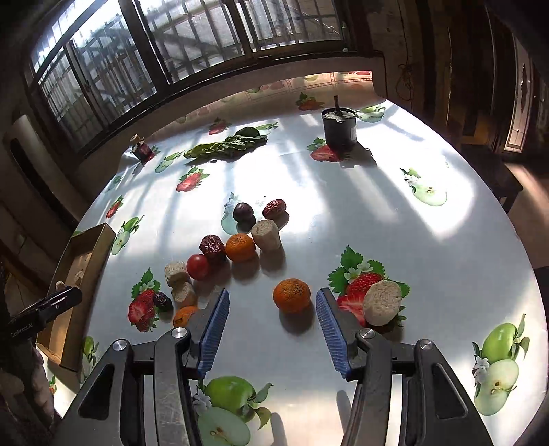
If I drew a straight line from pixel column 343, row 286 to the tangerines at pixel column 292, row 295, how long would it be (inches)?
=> 2.1
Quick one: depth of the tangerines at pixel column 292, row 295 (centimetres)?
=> 17.0
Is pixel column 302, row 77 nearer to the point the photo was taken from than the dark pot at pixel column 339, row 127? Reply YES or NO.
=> NO
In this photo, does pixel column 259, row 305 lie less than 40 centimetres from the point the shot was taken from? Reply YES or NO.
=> YES
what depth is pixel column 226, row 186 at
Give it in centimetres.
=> 33.5
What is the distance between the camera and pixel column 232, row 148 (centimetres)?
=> 38.7
